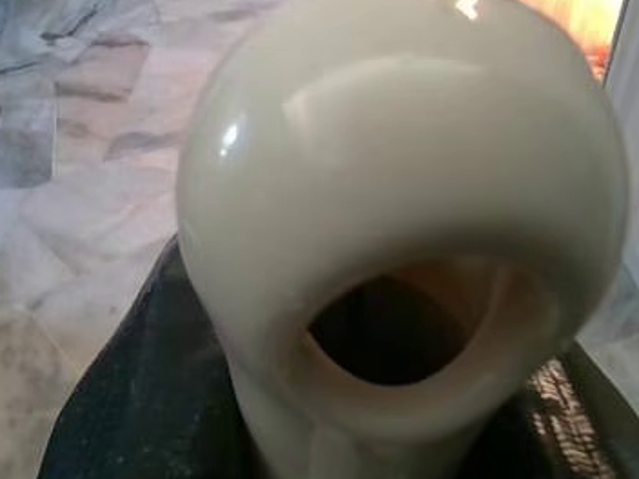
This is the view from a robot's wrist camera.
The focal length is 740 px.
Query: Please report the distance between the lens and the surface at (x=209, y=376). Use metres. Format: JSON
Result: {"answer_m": 0.06}
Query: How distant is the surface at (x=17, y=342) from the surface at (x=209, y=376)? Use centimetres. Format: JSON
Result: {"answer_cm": 115}
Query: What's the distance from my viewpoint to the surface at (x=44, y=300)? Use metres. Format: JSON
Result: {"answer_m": 1.18}
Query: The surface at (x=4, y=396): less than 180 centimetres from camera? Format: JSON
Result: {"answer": true}
